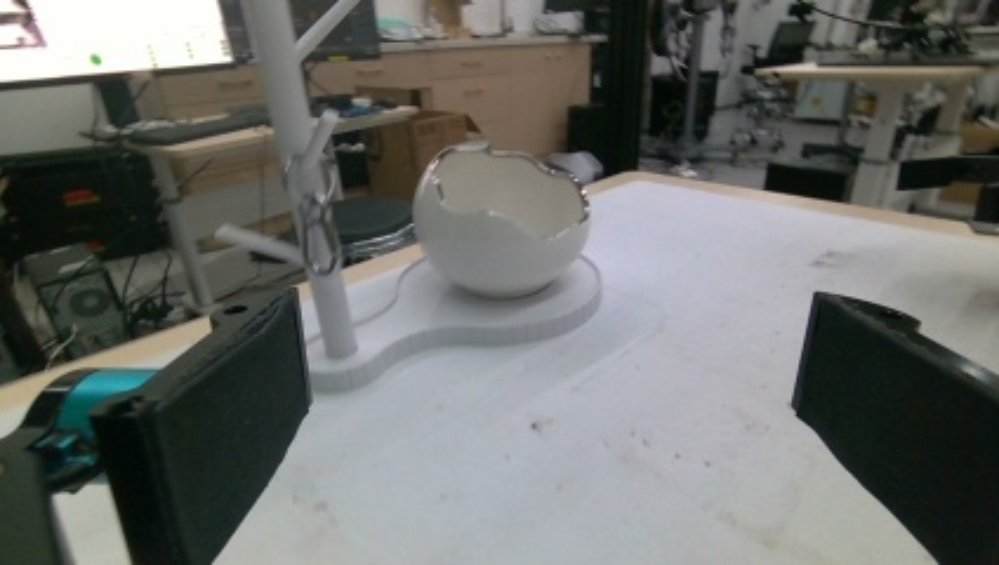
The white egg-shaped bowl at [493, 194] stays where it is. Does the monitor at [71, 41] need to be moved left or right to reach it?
right

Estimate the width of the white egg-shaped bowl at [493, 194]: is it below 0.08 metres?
no

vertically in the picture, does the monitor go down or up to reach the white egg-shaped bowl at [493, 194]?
down

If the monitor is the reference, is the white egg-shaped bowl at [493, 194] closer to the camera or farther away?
closer

